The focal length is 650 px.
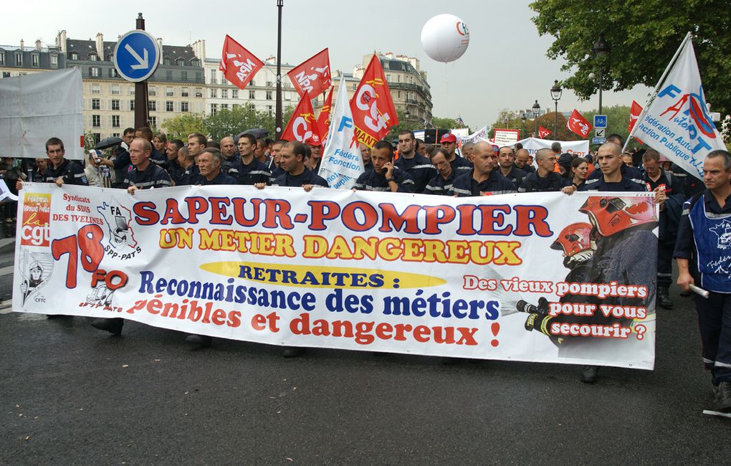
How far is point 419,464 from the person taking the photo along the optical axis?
359cm

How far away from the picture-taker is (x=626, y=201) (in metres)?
5.06

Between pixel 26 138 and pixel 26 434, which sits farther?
pixel 26 138

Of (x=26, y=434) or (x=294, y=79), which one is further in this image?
(x=294, y=79)

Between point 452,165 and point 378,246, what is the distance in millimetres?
4457

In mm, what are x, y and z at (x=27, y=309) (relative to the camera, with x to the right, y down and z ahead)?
(-3286, 742, 6359)

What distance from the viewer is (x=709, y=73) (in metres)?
23.9

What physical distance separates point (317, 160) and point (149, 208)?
5.21 m

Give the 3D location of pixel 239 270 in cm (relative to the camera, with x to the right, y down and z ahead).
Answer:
(-111, 33, 572)

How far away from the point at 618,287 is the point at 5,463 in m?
4.25

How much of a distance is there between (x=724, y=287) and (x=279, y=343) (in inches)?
134

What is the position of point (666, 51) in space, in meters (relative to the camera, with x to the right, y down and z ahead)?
(11.94, -7.22, 25.98)

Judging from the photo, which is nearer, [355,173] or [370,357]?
[370,357]

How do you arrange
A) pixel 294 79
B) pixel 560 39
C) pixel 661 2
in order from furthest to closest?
pixel 560 39 > pixel 661 2 > pixel 294 79

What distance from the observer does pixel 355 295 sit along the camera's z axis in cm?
545

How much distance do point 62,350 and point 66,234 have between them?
4.12ft

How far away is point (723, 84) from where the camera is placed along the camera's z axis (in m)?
24.0

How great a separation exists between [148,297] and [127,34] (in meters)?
4.67

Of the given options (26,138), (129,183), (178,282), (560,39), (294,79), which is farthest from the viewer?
(560,39)

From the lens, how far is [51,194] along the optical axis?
644 cm

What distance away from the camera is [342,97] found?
7.93 metres

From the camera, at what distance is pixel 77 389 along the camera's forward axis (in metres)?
4.71

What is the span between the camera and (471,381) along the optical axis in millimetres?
4969
